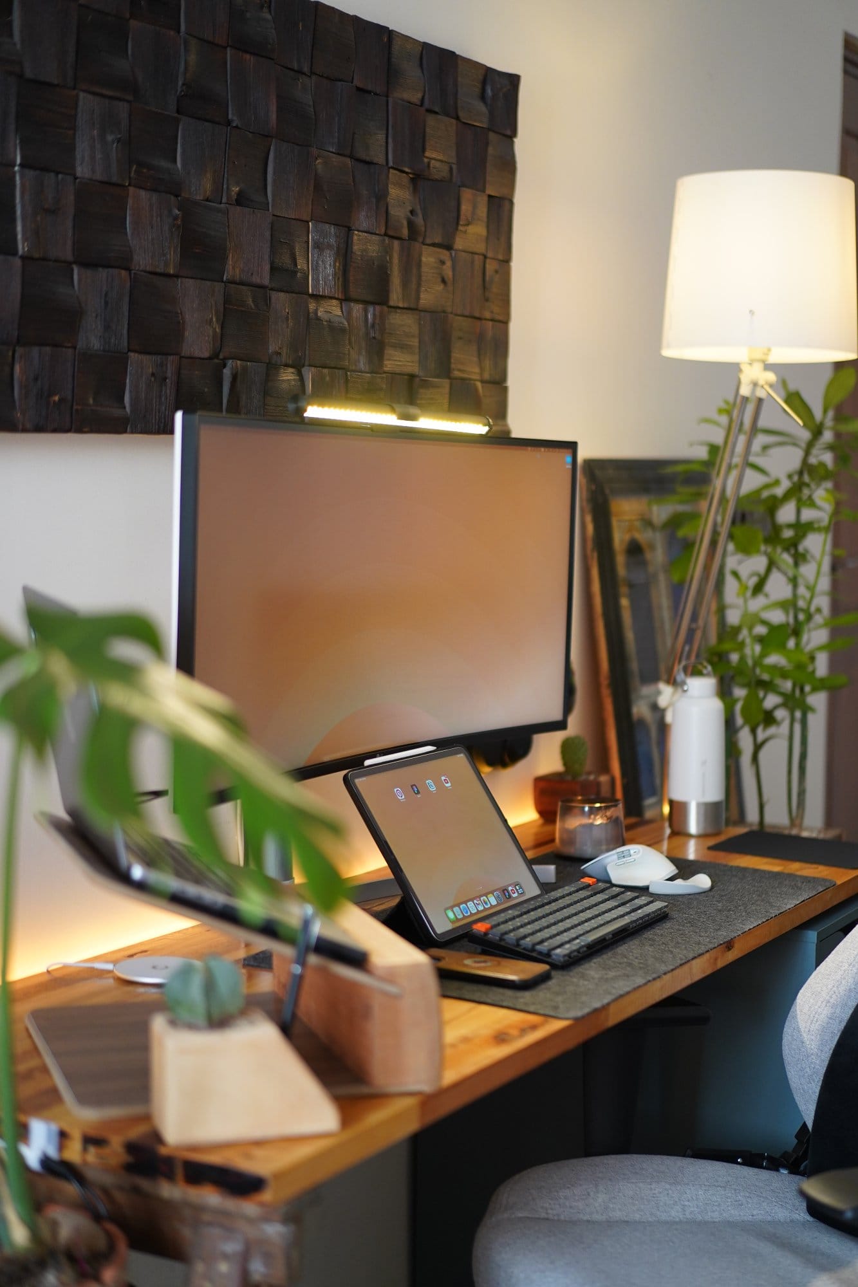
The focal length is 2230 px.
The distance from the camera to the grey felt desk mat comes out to eight feet.
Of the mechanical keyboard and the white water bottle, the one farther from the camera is the white water bottle.
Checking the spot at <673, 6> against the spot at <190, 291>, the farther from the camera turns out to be the spot at <673, 6>.
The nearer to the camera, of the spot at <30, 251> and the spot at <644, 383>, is the spot at <30, 251>.
